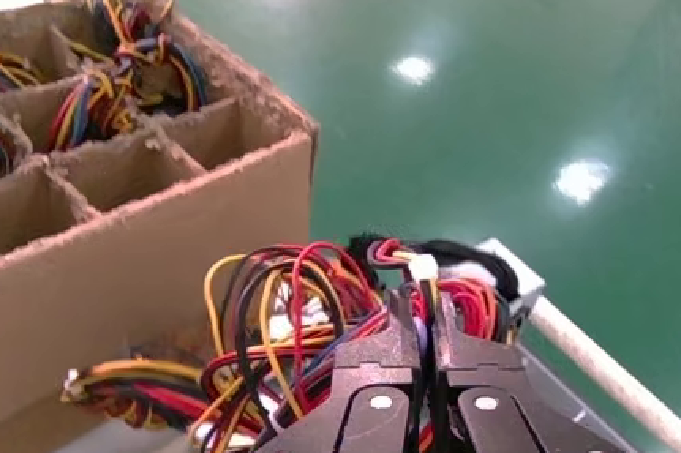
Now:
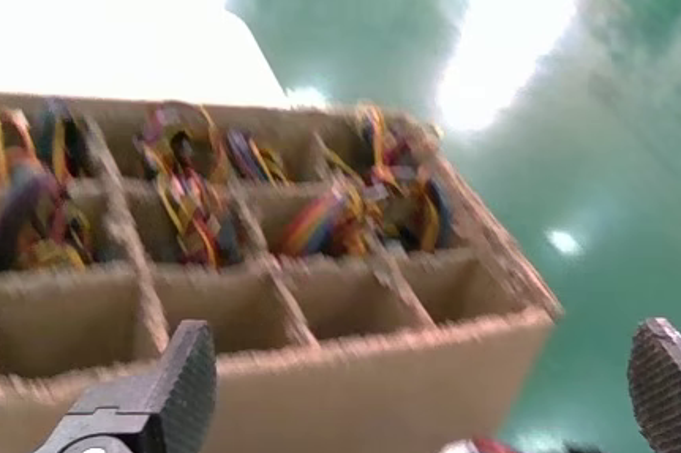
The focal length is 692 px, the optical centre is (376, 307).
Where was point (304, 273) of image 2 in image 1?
[73, 160]
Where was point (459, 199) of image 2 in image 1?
[207, 54]
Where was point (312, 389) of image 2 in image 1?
[102, 254]
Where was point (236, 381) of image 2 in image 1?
[28, 262]
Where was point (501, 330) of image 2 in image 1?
[264, 158]
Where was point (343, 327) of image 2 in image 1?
[130, 194]
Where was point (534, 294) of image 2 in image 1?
[292, 119]
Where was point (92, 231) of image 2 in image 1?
out of view
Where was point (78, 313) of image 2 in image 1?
out of view
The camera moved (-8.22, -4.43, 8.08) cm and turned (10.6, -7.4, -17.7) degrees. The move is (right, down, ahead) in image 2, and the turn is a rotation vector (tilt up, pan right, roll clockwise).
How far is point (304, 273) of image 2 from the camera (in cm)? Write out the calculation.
Same point in image 1: (73, 160)
Lens distortion: small
Corrected for the turn = (73, 160) rotated by (-10.6, 7.4, 17.7) degrees = (216, 226)
Parallax in x = 216 - 304 = -88 px
Pixels from centre = 216 - 376 = -160 px
Depth = (focal length × move right - pixels from centre × move ahead) / parallax = (692 × (-8.22) - (-160) × 8.08) / (-88) = (-5688.24 - (-1292.8)) / (-88) = -4395.44 / (-88) = 49.9 cm
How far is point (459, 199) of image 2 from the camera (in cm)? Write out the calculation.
Same point in image 1: (207, 54)
Lens distortion: small
Corrected for the turn = (207, 54) rotated by (-10.6, 7.4, 17.7) degrees = (364, 170)
Parallax in x = 364 - 459 = -95 px
Pixels from centre = 364 - 376 = -12 px
Depth = (focal length × move right - pixels from centre × move ahead) / parallax = (692 × (-8.22) - (-12) × 8.08) / (-95) = (-5688.24 - (-96.96)) / (-95) = -5591.28 / (-95) = 58.9 cm
